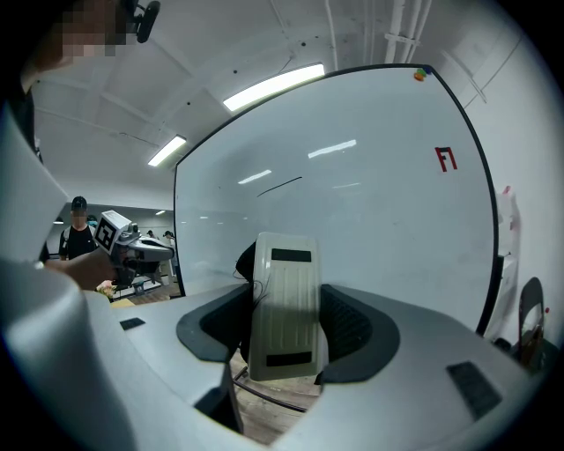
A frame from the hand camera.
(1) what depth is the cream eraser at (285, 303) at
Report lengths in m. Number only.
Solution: 0.089
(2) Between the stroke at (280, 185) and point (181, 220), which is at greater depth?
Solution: point (181, 220)
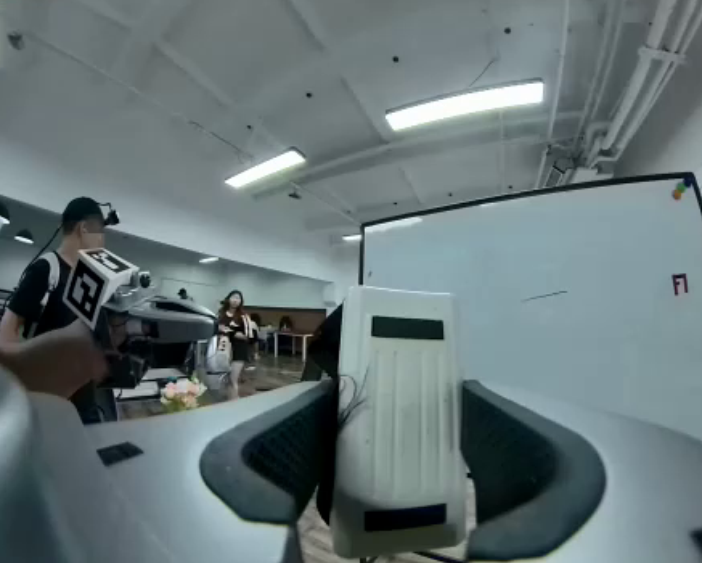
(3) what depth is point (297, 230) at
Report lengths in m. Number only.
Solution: 5.694
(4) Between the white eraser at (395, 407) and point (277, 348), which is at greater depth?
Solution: point (277, 348)
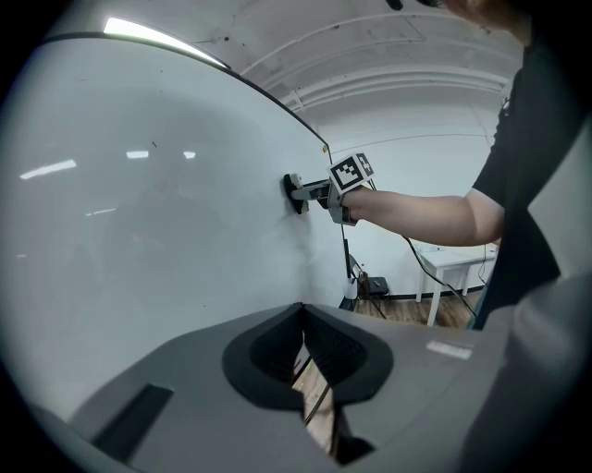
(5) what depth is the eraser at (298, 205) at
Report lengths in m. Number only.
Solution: 0.374
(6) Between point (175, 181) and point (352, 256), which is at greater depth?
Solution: point (352, 256)
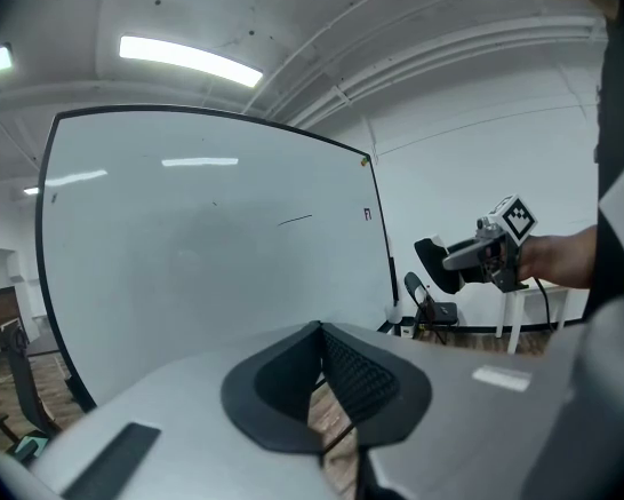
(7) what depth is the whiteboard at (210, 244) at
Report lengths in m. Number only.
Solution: 0.367
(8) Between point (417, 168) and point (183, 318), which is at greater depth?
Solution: point (417, 168)
